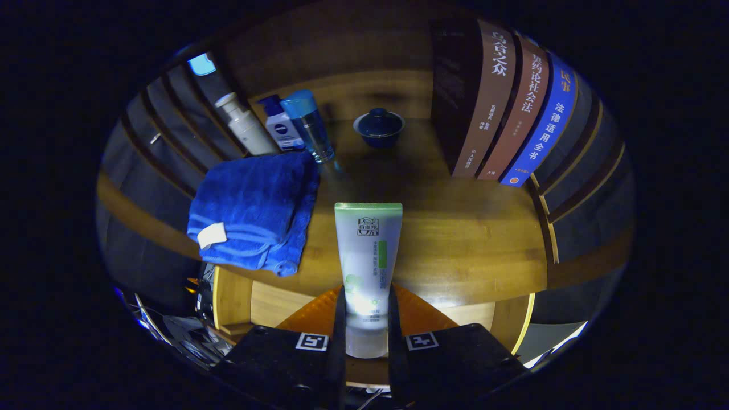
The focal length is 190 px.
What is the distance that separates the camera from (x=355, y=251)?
0.10 m

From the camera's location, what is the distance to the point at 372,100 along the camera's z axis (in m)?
0.28

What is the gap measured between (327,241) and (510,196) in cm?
26.0

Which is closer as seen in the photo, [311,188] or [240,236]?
[240,236]

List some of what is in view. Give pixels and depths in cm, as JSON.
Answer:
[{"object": "dark blue lidded cup", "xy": [379, 126], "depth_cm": 23.8}, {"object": "blue cap", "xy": [300, 103], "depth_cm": 17.2}, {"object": "white tube", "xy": [367, 268], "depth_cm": 10.5}, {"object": "wooden countertop", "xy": [472, 240], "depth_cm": 19.5}, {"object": "white pump bottle", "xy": [246, 126], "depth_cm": 21.3}, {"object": "cabinet", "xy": [273, 304], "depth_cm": 28.4}]

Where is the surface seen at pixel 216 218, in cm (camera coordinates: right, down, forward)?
(-19.7, 1.0, 18.2)

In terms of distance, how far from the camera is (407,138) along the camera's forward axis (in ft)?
0.94

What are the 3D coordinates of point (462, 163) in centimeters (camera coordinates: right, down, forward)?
(11.9, -7.1, 21.0)

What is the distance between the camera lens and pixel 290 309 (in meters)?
0.28

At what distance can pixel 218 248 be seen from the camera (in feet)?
0.61

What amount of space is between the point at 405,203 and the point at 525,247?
0.588 ft

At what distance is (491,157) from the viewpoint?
0.18 m

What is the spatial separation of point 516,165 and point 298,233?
29.0 cm

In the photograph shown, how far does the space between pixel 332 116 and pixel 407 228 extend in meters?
0.29

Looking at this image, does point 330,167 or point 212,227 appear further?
point 330,167

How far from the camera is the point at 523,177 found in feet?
0.62

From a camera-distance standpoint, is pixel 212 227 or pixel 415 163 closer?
pixel 212 227

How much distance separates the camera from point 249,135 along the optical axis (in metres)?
0.23
